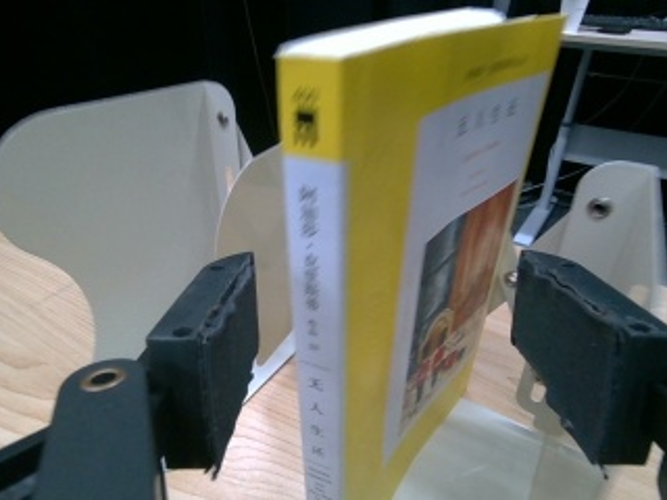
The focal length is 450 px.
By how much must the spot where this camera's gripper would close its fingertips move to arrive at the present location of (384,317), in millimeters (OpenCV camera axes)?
(4, 15, 28)

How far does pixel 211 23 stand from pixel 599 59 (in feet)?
4.214

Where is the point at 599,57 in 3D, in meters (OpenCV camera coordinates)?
(0.908, -0.659, 1.508)

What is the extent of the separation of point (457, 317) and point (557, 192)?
190.7 centimetres

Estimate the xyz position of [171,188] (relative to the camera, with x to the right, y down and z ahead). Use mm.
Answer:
(-105, -40, 297)

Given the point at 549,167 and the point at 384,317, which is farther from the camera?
the point at 549,167

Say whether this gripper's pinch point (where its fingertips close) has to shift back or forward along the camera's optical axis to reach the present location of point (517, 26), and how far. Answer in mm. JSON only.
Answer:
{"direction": "forward", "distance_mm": 25}

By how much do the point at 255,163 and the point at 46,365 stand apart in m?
0.208

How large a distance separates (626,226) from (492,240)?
0.180 feet

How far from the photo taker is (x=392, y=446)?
0.196 meters

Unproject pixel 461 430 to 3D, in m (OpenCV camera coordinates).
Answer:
(0.077, 0.108, 0.269)

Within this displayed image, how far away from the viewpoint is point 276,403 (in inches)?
11.34

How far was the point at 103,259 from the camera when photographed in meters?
0.269

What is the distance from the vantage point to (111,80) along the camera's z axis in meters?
1.298

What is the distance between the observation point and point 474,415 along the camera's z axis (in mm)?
277

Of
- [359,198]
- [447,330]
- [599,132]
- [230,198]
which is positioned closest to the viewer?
[359,198]

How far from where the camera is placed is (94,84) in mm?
1270

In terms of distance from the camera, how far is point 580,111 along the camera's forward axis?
5.344 feet

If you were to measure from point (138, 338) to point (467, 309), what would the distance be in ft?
0.710

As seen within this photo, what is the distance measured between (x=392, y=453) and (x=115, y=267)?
193 millimetres

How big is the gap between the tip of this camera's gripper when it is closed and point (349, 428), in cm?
5.9

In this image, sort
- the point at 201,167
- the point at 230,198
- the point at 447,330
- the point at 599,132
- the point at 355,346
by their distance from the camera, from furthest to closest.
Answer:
the point at 599,132, the point at 201,167, the point at 230,198, the point at 447,330, the point at 355,346

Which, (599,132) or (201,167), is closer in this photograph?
(201,167)

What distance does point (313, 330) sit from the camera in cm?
12.1

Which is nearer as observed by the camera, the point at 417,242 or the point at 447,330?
the point at 417,242

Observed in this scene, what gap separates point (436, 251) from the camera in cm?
15.7

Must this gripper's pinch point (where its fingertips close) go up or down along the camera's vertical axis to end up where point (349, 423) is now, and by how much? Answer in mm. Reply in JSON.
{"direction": "down", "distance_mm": 48}
